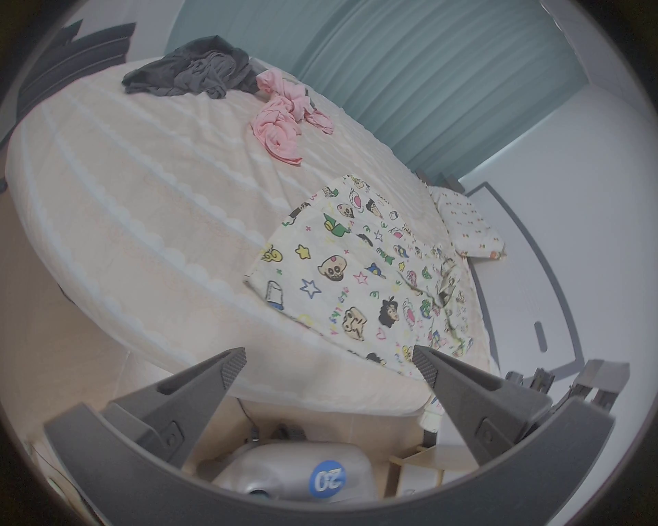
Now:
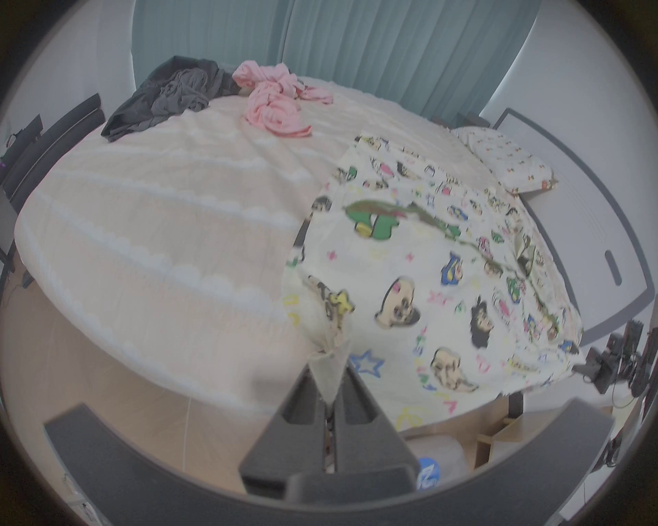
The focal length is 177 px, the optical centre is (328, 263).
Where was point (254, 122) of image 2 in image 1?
[257, 134]
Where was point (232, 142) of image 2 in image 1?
[234, 149]
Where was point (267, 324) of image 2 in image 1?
[226, 309]
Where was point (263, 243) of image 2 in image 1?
[236, 250]
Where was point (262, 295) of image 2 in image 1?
[227, 288]
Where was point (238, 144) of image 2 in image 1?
[238, 154]
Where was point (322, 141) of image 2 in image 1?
[306, 174]
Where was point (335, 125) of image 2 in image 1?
[323, 160]
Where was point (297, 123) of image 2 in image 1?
[292, 150]
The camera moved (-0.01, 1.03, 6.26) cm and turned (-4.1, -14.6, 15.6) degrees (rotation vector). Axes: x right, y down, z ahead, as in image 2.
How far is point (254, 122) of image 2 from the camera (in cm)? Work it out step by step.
Same point in image 1: (257, 134)
Lens distortion: too large to triangulate
Depth: about 25.7 cm
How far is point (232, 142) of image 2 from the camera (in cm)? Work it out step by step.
Same point in image 1: (234, 149)
Lens distortion: too large to triangulate
Depth: about 21.7 cm
